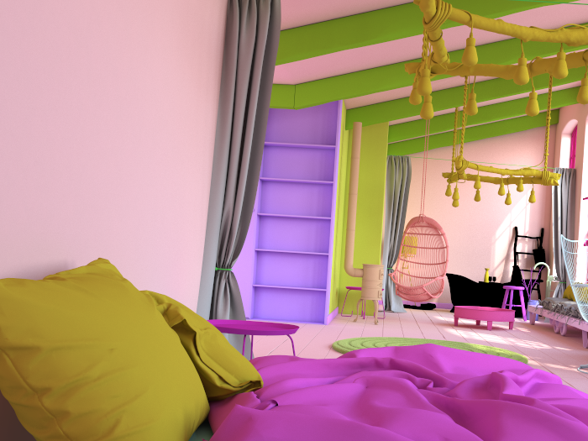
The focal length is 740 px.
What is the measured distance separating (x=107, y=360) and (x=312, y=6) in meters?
5.07

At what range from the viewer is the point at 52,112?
9.11ft

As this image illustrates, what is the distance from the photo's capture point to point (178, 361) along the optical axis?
2376 mm

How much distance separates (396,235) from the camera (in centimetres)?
1310

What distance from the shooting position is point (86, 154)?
3.09 m

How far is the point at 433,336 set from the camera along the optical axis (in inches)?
354

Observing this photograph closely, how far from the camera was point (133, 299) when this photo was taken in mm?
2433

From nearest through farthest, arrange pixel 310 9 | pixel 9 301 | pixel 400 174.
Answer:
pixel 9 301
pixel 310 9
pixel 400 174

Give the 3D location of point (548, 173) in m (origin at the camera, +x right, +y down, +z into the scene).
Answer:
(3.53, -0.65, 10.14)

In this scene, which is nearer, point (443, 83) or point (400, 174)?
point (443, 83)

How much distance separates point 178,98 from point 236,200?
1089 millimetres

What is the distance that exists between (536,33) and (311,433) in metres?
3.58

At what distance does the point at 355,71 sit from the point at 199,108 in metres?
4.54

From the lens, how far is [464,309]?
10.5 meters

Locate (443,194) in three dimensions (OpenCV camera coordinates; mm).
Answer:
(3016, -528, 14948)

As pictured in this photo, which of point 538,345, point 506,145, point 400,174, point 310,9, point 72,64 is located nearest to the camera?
point 72,64

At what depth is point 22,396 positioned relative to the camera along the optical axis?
2.01m

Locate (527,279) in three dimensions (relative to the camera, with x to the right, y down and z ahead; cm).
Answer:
(450, 113, 1406)

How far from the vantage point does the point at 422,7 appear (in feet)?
14.9

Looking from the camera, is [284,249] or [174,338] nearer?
[174,338]

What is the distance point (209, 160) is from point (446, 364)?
2.41 m

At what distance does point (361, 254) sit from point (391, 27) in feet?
17.8

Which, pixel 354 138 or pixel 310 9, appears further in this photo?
pixel 354 138
